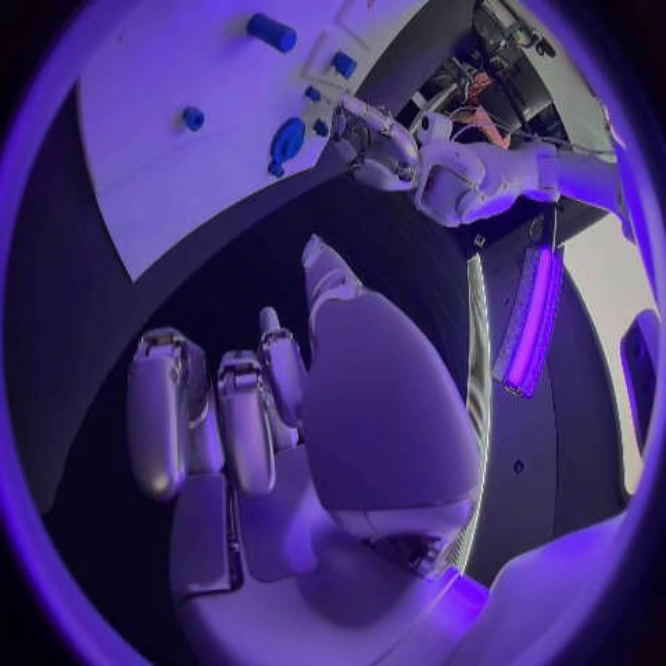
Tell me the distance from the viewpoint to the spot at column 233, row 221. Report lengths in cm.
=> 28.6 cm from the camera.
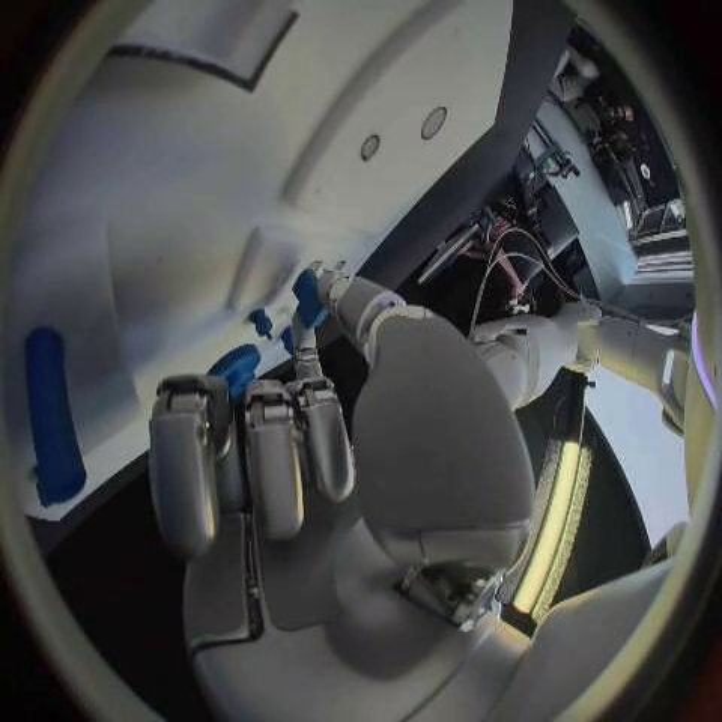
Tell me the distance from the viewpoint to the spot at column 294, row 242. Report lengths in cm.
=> 10.9 cm from the camera.
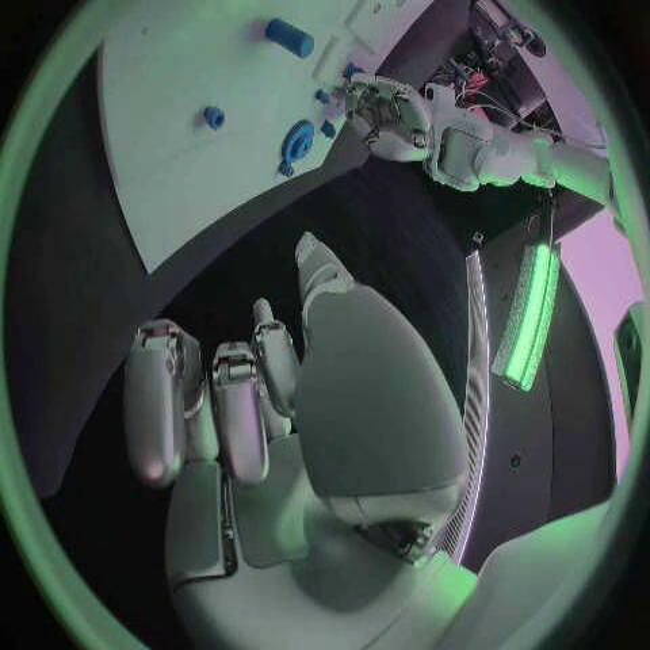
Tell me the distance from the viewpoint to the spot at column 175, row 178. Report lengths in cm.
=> 11.3 cm from the camera.
